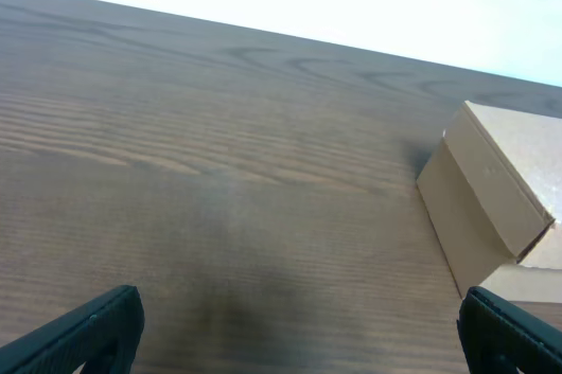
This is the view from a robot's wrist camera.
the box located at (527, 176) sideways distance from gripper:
Right 151 mm
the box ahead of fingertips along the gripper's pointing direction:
134 mm
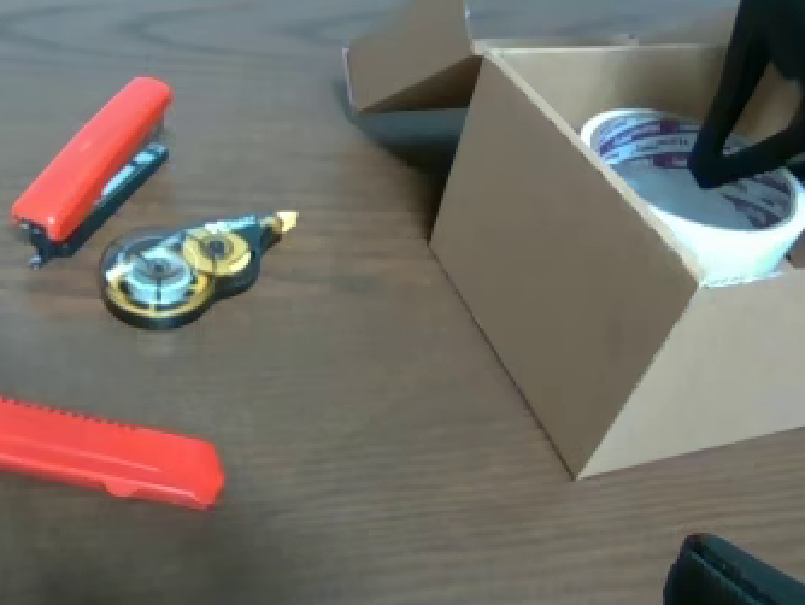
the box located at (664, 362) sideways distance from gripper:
Right 112 mm
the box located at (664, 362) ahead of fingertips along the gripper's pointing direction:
136 mm
